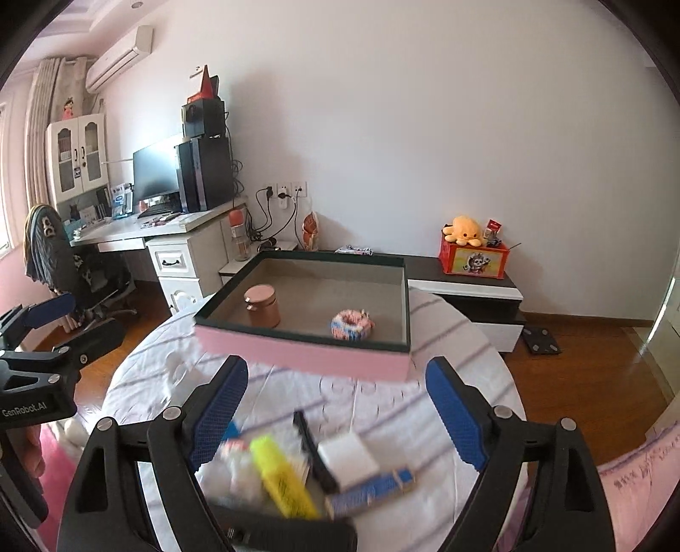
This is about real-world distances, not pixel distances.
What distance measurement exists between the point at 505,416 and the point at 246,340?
0.295 metres

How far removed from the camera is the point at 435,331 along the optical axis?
0.366 meters

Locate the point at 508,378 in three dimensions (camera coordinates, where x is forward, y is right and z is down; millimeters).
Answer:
(274, 227, 115)

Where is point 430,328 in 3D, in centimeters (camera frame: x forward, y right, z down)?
(37.3, 14.3, 5.7)

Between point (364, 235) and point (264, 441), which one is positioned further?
point (364, 235)

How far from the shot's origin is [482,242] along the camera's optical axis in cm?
111.5

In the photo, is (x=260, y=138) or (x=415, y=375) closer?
(x=415, y=375)

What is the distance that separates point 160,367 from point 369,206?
124.0cm

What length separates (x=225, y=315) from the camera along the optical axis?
39.2cm

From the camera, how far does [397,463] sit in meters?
0.202

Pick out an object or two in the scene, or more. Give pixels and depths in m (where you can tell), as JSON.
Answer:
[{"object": "yellow plush", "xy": [465, 230], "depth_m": 1.091}, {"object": "low cabinet", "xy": [463, 289], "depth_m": 1.072}, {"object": "blue stick", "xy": [370, 488], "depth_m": 0.172}, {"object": "patterned ring", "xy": [352, 325]}, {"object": "white block", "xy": [349, 461], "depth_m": 0.192}, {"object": "black comb", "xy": [315, 452], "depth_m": 0.206}]

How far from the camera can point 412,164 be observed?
1.170m

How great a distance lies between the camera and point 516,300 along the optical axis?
1008mm

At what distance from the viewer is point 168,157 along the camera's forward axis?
1.192 metres

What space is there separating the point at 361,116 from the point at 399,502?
1405 mm

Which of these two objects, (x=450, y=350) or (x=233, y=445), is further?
(x=450, y=350)

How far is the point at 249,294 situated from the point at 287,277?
0.161 metres

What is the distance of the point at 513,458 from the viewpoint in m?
0.047
